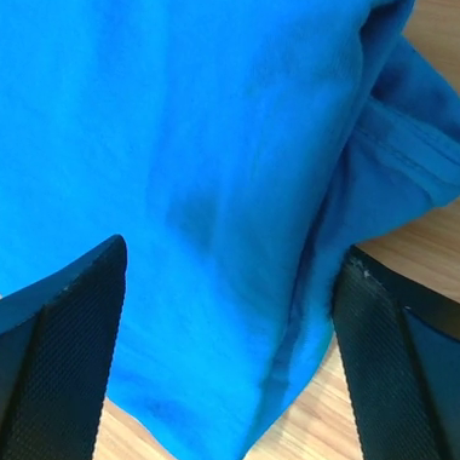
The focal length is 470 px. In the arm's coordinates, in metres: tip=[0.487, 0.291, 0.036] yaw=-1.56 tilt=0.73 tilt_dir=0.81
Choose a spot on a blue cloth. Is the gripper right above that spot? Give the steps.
Blue cloth: pixel (147, 69)
Spot straight below the gripper: (226, 249)
Error right in the picture ≈ -0.031 m
Error up in the picture ≈ 0.054 m
Picture right, in the arm's axes = (cos(yaw), sin(yaw)) = (cos(-1.56), sin(-1.56)) = (0.011, -1.000)
Picture up, in the arm's axes = (-sin(yaw), cos(yaw)) = (1.000, 0.011)
Move = error right × picture right + error up × picture up = -0.031 × (0.011, -1.000) + 0.054 × (1.000, 0.011) = (0.054, 0.032) m
Goal = tip + move = (0.487, 0.291) + (0.054, 0.032) = (0.541, 0.323) m
Distance to move = √(0.054² + 0.032²) = 0.063 m
Lined up (within 0.02 m)? 0.063 ≥ 0.02, so no
